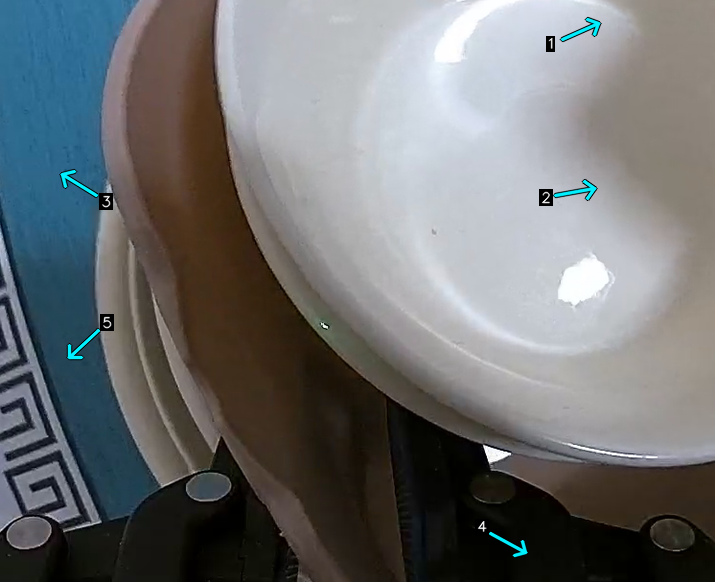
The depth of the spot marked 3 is 14.5 cm.
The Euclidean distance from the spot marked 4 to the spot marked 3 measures 14.3 cm.
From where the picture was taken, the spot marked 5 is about 13.7 cm away.
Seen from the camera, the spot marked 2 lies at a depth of 11.7 cm.
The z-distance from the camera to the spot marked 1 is 11.8 cm.
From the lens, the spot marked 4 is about 6.8 cm away.
